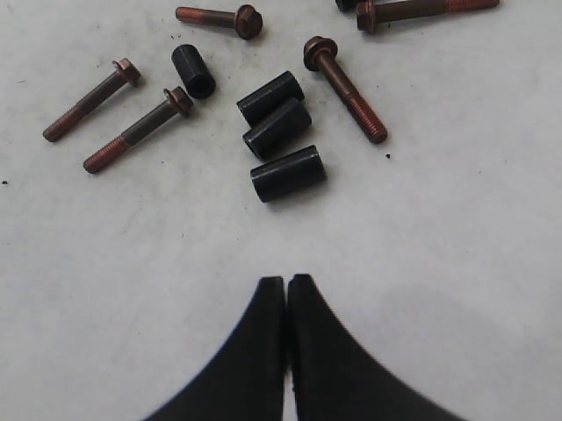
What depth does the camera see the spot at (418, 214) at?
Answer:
189 millimetres
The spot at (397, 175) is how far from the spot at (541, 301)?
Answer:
76 millimetres
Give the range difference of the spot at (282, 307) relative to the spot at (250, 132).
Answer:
-114 millimetres
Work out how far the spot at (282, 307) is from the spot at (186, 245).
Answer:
122 millimetres
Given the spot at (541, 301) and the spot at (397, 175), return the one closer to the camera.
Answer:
The spot at (541, 301)
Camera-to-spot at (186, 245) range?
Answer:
216 millimetres
